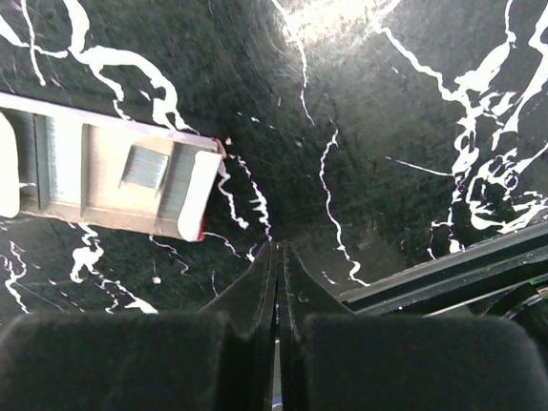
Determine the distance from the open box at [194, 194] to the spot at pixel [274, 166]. About 30 mm.
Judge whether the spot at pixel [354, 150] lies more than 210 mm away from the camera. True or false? False
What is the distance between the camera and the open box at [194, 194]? It's about 128 mm away.
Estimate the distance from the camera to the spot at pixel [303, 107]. Roughly 125 mm from the viewpoint.
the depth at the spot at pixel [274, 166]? Somewhere near 137 mm.
